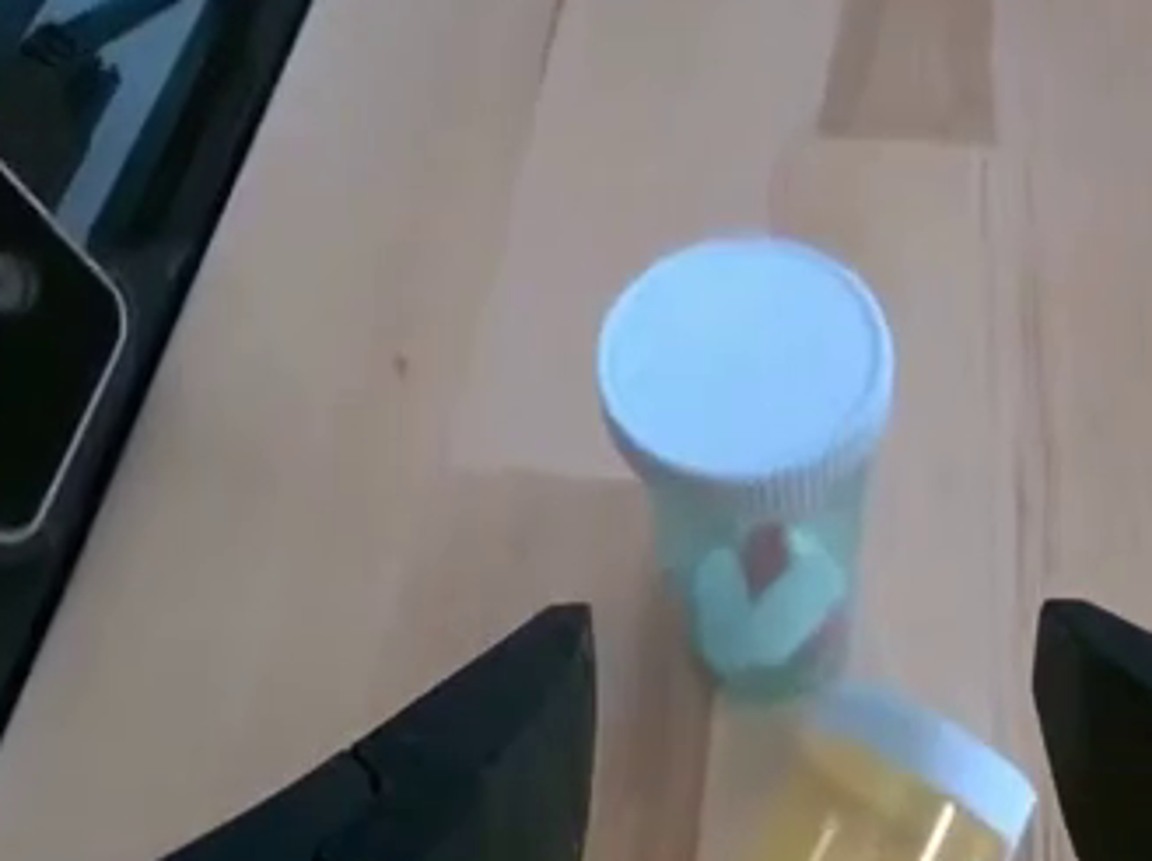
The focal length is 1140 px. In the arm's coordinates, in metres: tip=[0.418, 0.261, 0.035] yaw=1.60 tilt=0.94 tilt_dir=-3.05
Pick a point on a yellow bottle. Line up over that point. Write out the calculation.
Yellow bottle: pixel (901, 806)
Spot straight below the gripper: (837, 705)
Offset right in the image ~ 0.006 m
Offset up in the image ~ -0.009 m
Image right, in the arm's axes = (cos(yaw), sin(yaw)) = (cos(1.60), sin(1.60)) = (-0.029, 1.000)
Image up, in the arm's axes = (-sin(yaw), cos(yaw)) = (-1.000, -0.029)
Move = offset right * image right + offset up * image up = 0.006 * (-0.029, 1.000) + (-0.009) * (-1.000, -0.029) = (0.009, 0.006) m
New position = tip + move = (0.418, 0.261) + (0.009, 0.006) = (0.427, 0.267) m
Length of the move = sqrt(0.009**2 + 0.006**2) = 0.011 m
Lined up already (within 0.02 m)? 0.011 < 0.02, so yes
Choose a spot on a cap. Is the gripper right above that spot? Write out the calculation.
Cap: pixel (747, 365)
Spot straight below the gripper: (837, 705)
Offset right in the image ~ -0.007 m
Offset up in the image ~ 0.018 m
Image right, in the arm's axes = (cos(yaw), sin(yaw)) = (cos(1.60), sin(1.60)) = (-0.029, 1.000)
Image up, in the arm's axes = (-sin(yaw), cos(yaw)) = (-1.000, -0.029)
Move = offset right * image right + offset up * image up = -0.007 * (-0.029, 1.000) + 0.018 * (-1.000, -0.029) = (-0.018, -0.008) m
New position = tip + move = (0.418, 0.261) + (-0.018, -0.008) = (0.400, 0.253) m
Length of the move = sqrt((-0.018)**2 + (-0.008)**2) = 0.01970 m
Lined up (within 0.02 m)? 0.01970 < 0.02, so yes
